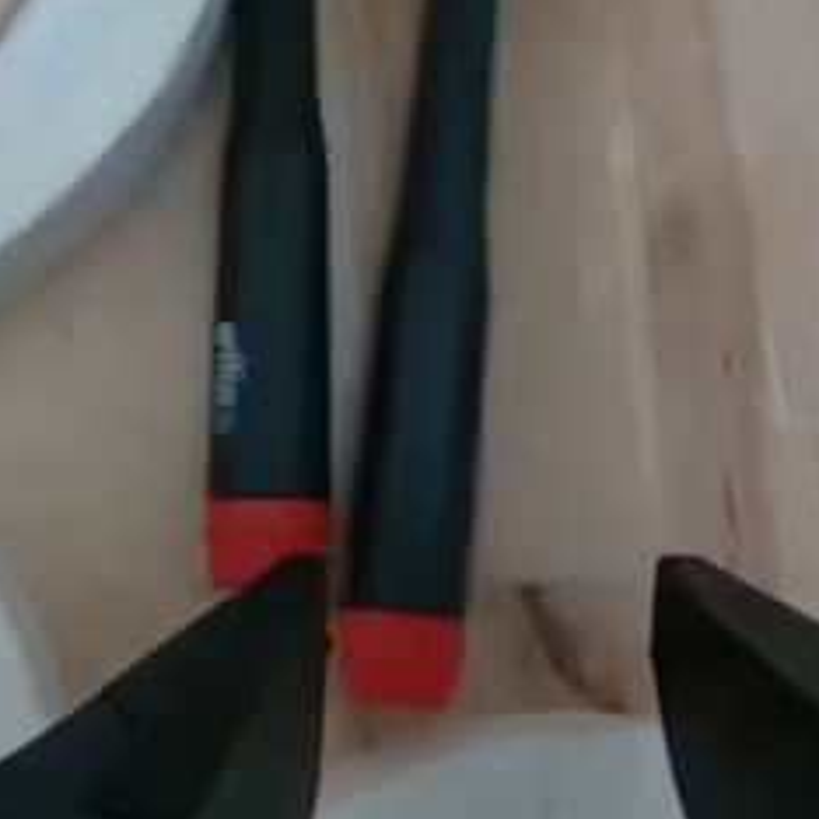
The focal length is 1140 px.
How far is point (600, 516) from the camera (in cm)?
14.0
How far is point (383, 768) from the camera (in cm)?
11.6
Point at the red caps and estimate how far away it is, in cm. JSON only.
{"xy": [390, 652], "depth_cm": 12.2}
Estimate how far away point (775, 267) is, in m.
0.149
